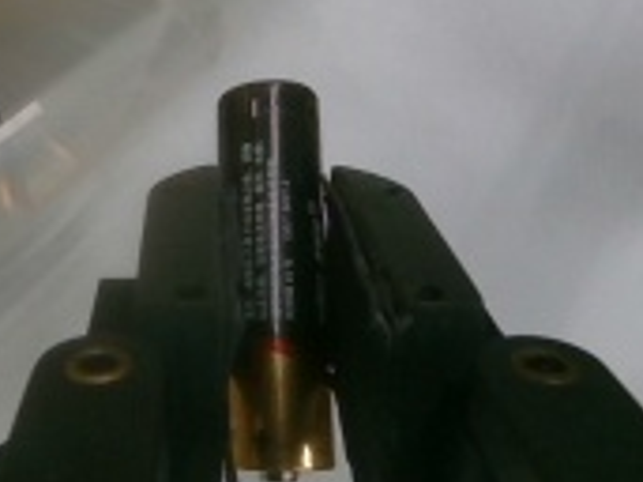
Between the spot at (539, 107) and the black-and-copper cylindrical battery at (272, 246), the object deeper in the scene is the spot at (539, 107).
Measured from the camera, the farther of the spot at (280, 288) and the spot at (629, 359) is the spot at (629, 359).
Between the spot at (359, 306) and the spot at (171, 73), the object deeper in the scene is the spot at (171, 73).
The spot at (366, 254) sits 8.9 cm from the camera.
